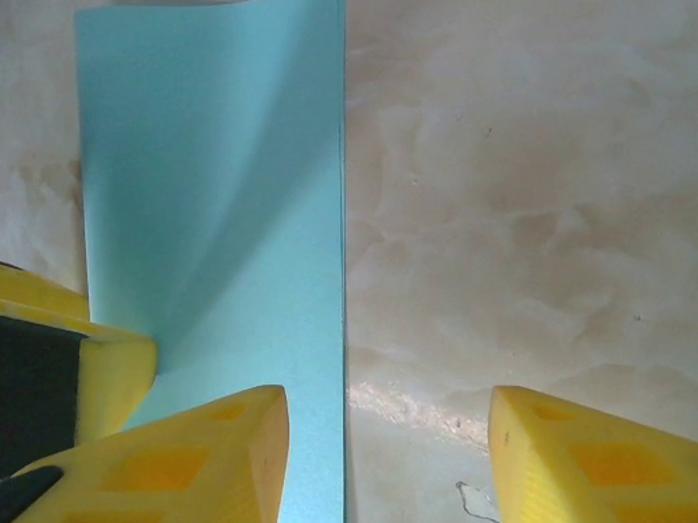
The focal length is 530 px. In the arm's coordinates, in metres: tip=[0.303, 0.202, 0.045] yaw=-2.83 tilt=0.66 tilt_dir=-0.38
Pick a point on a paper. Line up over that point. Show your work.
Paper: pixel (214, 102)
Where the gripper would land: (467, 357)
Offset right in the image ≈ -0.079 m
Offset up in the image ≈ 0.064 m
Image right, in the arm's axes = (cos(yaw), sin(yaw)) = (cos(-2.83), sin(-2.83)) = (-0.952, -0.307)
Image up, in the arm's axes = (-sin(yaw), cos(yaw)) = (0.307, -0.952)
Move = offset right · image right + offset up · image up = -0.079 · (-0.952, -0.307) + 0.064 · (0.307, -0.952) = (0.095, -0.037) m
Target = tip + move = (0.303, 0.202) + (0.095, -0.037) = (0.398, 0.165) m
Length of the move = √(0.095² + (-0.037)²) = 0.102 m
Lined up before the move (within 0.02 m)? 0.102 ≥ 0.02, so no
